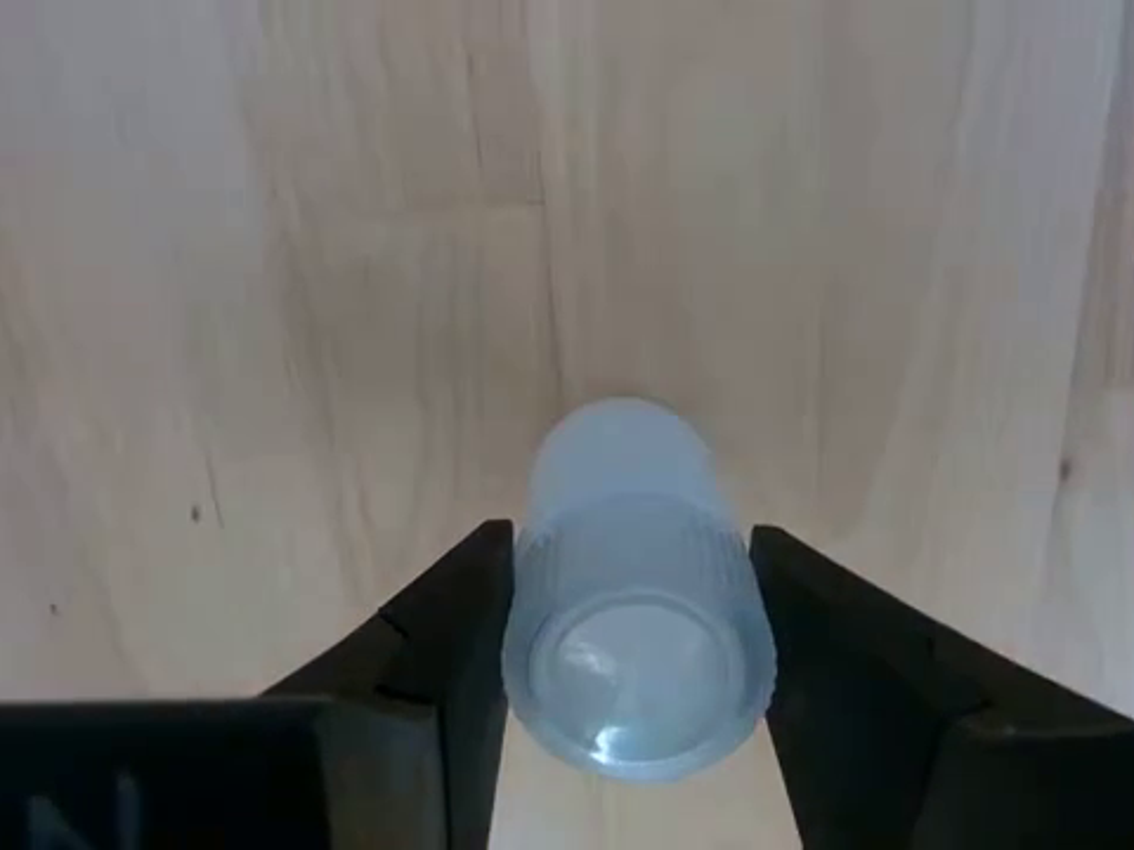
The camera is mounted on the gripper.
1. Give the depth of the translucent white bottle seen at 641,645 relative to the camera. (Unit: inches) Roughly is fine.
3 inches.
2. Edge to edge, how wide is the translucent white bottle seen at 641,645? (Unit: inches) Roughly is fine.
1 inch.
